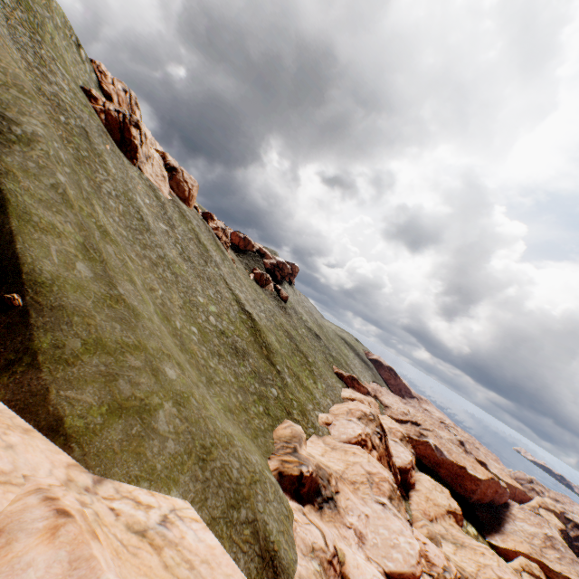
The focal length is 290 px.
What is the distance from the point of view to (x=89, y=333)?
14.2 metres

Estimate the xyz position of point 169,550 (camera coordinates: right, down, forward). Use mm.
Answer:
(-2095, 4561, 5059)

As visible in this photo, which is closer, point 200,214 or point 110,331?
point 110,331

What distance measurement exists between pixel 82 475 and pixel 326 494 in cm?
2957

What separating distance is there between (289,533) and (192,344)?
1800 centimetres

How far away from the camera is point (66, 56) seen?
146ft

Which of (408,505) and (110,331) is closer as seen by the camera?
(110,331)

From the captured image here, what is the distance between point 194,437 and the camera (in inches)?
653

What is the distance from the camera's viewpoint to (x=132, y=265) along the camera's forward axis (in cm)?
2564

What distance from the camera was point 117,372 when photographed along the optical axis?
14.2 meters

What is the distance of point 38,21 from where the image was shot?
37875 mm

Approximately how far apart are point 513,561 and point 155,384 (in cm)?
8217

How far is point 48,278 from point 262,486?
60.5 feet

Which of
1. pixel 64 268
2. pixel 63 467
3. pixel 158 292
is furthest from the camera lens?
pixel 158 292

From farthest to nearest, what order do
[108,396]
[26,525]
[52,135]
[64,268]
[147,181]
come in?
[147,181], [52,135], [64,268], [108,396], [26,525]

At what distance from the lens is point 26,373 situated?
11281mm

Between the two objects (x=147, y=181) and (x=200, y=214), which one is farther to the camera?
(x=200, y=214)

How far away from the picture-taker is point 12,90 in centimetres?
1955

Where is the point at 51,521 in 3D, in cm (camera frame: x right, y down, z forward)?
(-278, 271, 338)

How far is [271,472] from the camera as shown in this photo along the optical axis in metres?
26.3

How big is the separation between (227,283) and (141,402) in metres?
37.6

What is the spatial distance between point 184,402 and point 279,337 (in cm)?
4341

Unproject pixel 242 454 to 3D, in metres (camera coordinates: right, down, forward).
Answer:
(-3.28, 11.41, 20.00)
